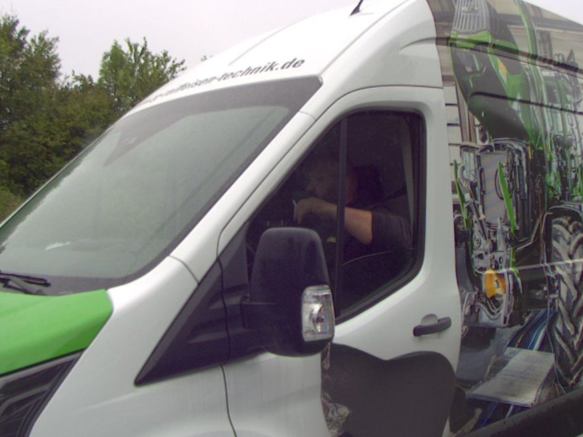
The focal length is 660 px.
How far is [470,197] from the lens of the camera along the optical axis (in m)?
2.81

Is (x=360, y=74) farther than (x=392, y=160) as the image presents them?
No

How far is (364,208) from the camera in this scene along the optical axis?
2.61 metres

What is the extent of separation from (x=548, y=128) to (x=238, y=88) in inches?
61.7

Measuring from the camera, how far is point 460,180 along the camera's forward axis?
2.75 m

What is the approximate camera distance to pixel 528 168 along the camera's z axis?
3170 millimetres

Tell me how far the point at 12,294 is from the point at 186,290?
178 cm

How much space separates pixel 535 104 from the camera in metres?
3.21

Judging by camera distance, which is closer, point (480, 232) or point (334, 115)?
point (334, 115)

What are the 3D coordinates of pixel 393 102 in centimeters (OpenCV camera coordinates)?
(38, -42, 254)

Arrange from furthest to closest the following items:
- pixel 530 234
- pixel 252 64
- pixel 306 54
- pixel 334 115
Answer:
pixel 530 234 → pixel 252 64 → pixel 306 54 → pixel 334 115

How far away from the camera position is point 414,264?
2702 mm

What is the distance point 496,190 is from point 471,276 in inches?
16.7

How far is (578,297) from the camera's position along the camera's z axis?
3.38 meters

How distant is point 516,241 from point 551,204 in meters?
0.33

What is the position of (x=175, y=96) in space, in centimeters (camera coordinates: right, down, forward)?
(-57, -57, 321)

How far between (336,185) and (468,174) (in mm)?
652

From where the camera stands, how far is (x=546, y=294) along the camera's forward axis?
124 inches

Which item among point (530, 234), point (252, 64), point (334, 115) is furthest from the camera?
point (530, 234)

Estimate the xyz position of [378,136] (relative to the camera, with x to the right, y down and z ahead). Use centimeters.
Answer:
(40, -37, 319)

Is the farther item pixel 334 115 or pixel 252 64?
pixel 252 64

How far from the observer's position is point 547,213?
3224 mm

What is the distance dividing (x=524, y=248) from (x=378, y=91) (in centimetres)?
110
